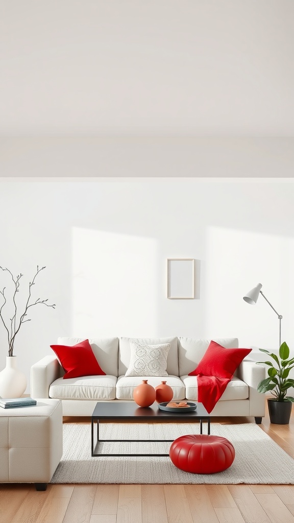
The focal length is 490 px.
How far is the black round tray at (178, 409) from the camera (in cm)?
398.0
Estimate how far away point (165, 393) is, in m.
4.273
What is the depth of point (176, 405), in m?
4.055
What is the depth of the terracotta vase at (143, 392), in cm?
411.3
